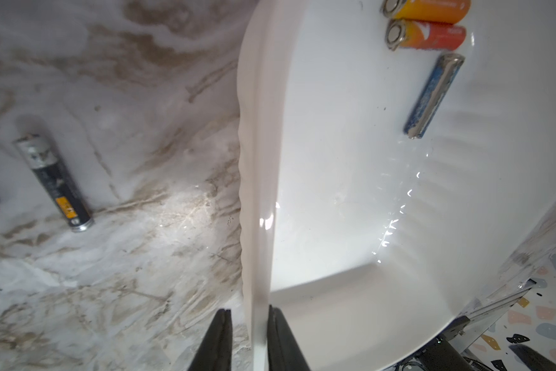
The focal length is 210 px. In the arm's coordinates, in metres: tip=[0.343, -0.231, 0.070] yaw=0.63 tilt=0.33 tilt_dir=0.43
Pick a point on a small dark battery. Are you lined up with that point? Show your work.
Small dark battery: pixel (43, 162)
Where the gripper would land: (250, 319)
Offset right in the image ≈ -0.071 m
Offset up in the image ≈ 0.060 m
Image right, in the arm's axes = (cos(yaw), sin(yaw)) = (cos(0.63), sin(0.63)) = (0.808, 0.589)
Image up, in the arm's axes = (-sin(yaw), cos(yaw)) = (-0.589, 0.808)
Move = offset right × image right + offset up × image up = -0.071 × (0.808, 0.589) + 0.060 × (-0.589, 0.808) = (-0.093, 0.007) m
Target = tip + move = (0.343, -0.231) + (-0.093, 0.007) = (0.250, -0.224) m
Distance to move = √((-0.093)² + 0.007²) = 0.093 m
Lined up (within 0.02 m)? 0.093 ≥ 0.02, so no
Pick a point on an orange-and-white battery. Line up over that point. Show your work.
Orange-and-white battery: pixel (416, 35)
Where the gripper would land: (250, 319)
Offset right in the image ≈ 0.100 m
Offset up in the image ≈ 0.103 m
Image right, in the arm's axes = (cos(yaw), sin(yaw)) = (cos(0.63), sin(0.63)) = (0.808, 0.589)
Image up, in the arm's axes = (-sin(yaw), cos(yaw)) = (-0.589, 0.808)
Move = offset right × image right + offset up × image up = 0.100 × (0.808, 0.589) + 0.103 × (-0.589, 0.808) = (0.020, 0.142) m
Target = tip + move = (0.343, -0.231) + (0.020, 0.142) = (0.363, -0.089) m
Distance to move = √(0.020² + 0.142²) = 0.143 m
Already lined up (within 0.02 m)? 0.143 ≥ 0.02, so no
